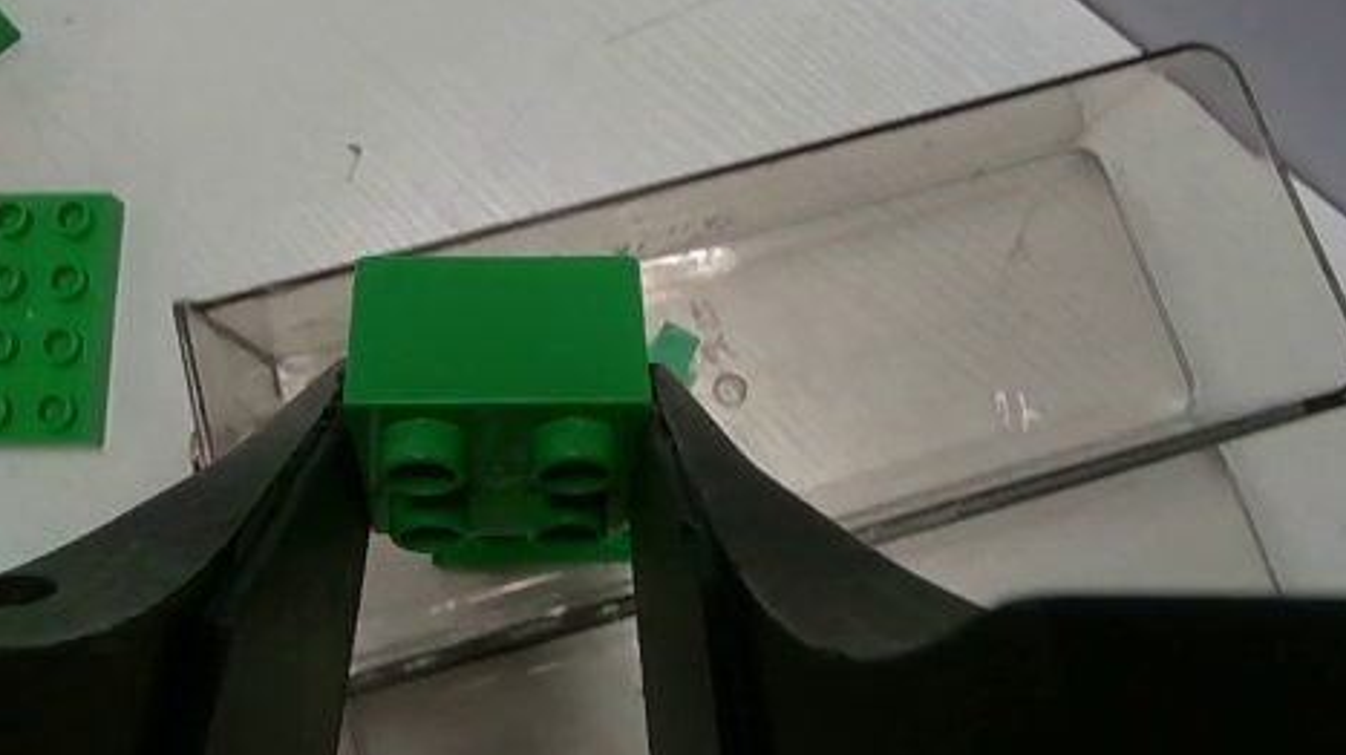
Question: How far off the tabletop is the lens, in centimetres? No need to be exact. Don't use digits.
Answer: Twenty-eight centimetres

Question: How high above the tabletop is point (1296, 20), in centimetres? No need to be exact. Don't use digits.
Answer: Four centimetres

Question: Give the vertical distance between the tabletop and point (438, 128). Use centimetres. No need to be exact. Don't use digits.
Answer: Zero centimetres

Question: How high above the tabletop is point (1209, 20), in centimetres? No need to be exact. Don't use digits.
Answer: Two centimetres

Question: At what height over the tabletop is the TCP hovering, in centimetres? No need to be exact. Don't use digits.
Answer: Thirteen centimetres

